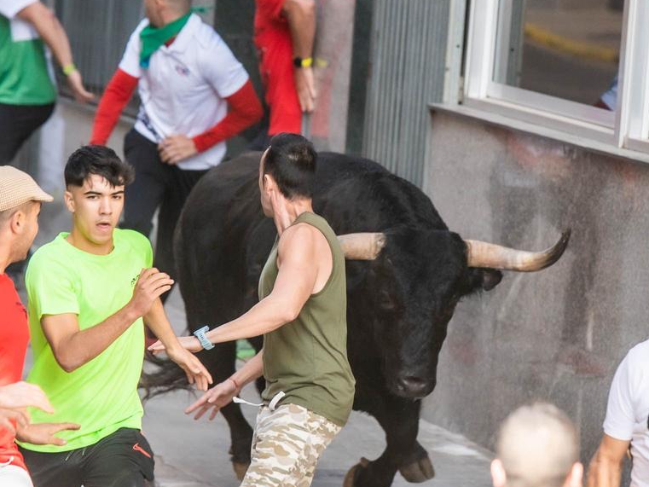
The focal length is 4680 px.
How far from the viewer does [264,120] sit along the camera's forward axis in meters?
26.4

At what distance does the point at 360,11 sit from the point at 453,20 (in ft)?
3.93

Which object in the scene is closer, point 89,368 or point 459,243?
point 89,368

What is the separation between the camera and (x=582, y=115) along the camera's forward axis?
2215 centimetres

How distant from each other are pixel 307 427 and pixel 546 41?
7.20 m

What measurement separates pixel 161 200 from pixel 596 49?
346 centimetres

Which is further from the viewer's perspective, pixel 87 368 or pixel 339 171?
pixel 339 171

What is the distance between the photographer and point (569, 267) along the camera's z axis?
70.4 feet

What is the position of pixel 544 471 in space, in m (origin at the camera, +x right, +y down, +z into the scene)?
(0.47, 0.49, 9.97)

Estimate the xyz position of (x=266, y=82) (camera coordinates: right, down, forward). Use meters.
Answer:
(-0.32, -0.90, 26.11)

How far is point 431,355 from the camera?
1861 centimetres

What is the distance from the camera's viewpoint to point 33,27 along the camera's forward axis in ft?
92.8

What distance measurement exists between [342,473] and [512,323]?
123cm

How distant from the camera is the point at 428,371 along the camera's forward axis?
18578mm

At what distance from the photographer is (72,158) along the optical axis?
15092 millimetres

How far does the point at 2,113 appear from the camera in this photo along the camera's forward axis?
28.4m

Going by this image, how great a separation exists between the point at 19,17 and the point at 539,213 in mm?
6996

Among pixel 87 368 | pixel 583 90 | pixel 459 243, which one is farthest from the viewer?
pixel 583 90

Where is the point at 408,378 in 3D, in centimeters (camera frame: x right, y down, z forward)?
(33, 53, 1844)

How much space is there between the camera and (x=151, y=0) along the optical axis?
24.1 metres

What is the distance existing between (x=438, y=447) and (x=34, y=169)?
9.62 meters

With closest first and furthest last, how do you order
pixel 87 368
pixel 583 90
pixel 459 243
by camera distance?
pixel 87 368
pixel 459 243
pixel 583 90
